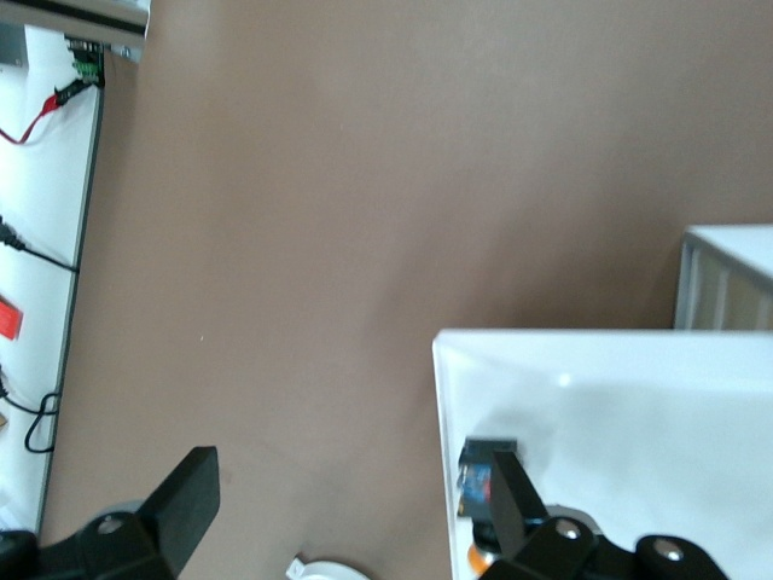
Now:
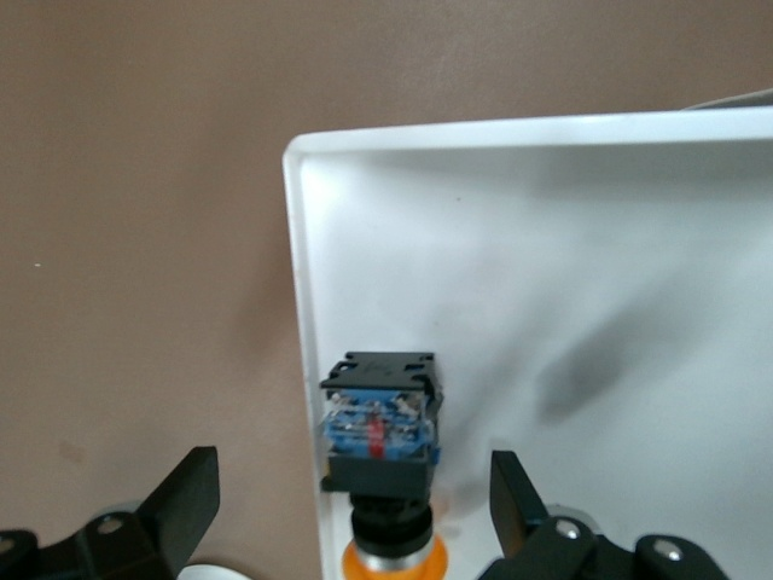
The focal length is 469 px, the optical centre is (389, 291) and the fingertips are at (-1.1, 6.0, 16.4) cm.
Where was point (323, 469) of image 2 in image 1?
[456, 506]
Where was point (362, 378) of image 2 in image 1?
[480, 457]
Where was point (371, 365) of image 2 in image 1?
[483, 448]
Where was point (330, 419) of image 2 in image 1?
[462, 481]
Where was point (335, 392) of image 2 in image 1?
[465, 464]
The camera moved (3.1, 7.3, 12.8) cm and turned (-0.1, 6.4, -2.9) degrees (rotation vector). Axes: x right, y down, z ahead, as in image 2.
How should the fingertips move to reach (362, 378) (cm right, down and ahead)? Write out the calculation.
Match in image 1: (480, 457)
Lens distortion: small
Corrected for the turn = (480, 457) rotated by (0.1, -6.4, 2.9) degrees = (418, 457)
Disparity in y = 457 - 378 = 79 px
Pixels from centre = 457 - 291 = 166 px
Depth = (focal length * move down - pixels from centre * move ahead) / disparity = (469 * 7.3 - 166 * 12.8) / 79 = (3423.7 - 2124.8) / 79 = 1298.9 / 79 = 16.4 cm
Right of the camera = (x - centre x) * depth / focal length = (362 - 389) * 16.4 / 469 = -0.9 cm
Down from the camera = (y - centre y) * depth / focal length = (378 - 291) * 16.4 / 469 = 3.0 cm
Offset = (right, down, depth) - fingertips = (-0.9, 3.0, 16.4) - (-1.1, 6.0, 16.4) = (0.2, -3.0, 0.0) cm
Between the fingers? no
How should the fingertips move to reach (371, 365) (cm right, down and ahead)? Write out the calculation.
Match in image 1: (483, 448)
Lens distortion: small
Corrected for the turn = (483, 448) rotated by (0.1, -6.4, 2.9) degrees = (422, 448)
Disparity in y = 448 - 365 = 83 px
Pixels from centre = 448 - 291 = 157 px
Depth = (focal length * move down - pixels from centre * move ahead) / disparity = (469 * 7.3 - 157 * 12.8) / 83 = (3423.7 - 2009.6) / 83 = 1414.1 / 83 = 17.0 cm
Right of the camera = (x - centre x) * depth / focal length = (371 - 389) * 17.0 / 469 = -0.7 cm
Down from the camera = (y - centre y) * depth / focal length = (365 - 291) * 17.0 / 469 = 2.7 cm
Offset = (right, down, depth) - fingertips = (-0.7, 2.7, 17.0) - (-1.1, 6.0, 16.4) = (0.4, -3.3, 0.6) cm
Between the fingers? no
